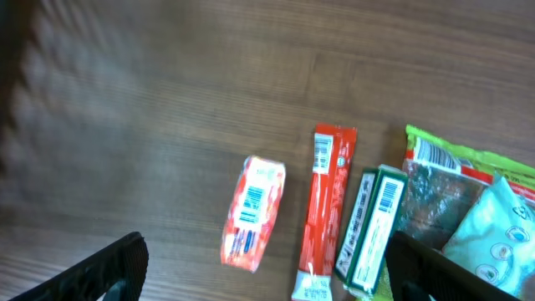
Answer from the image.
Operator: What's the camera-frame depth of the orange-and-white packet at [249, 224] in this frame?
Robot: 17.7 centimetres
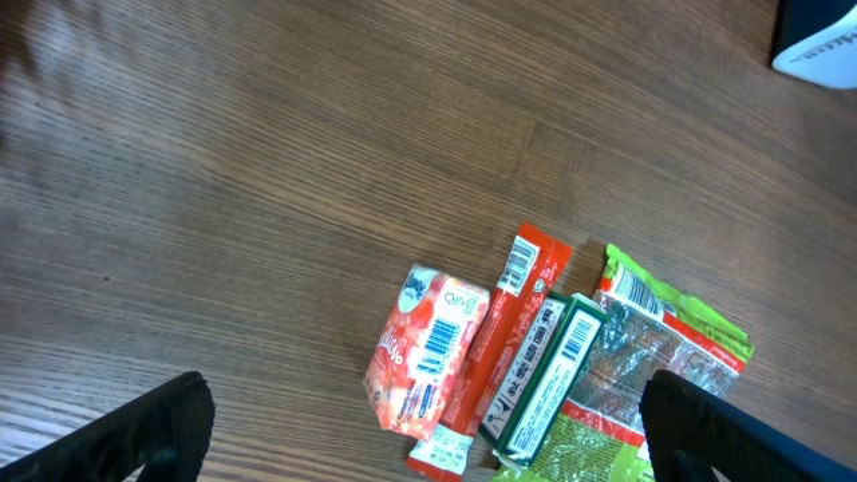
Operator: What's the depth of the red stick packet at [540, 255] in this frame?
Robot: 25.3 centimetres
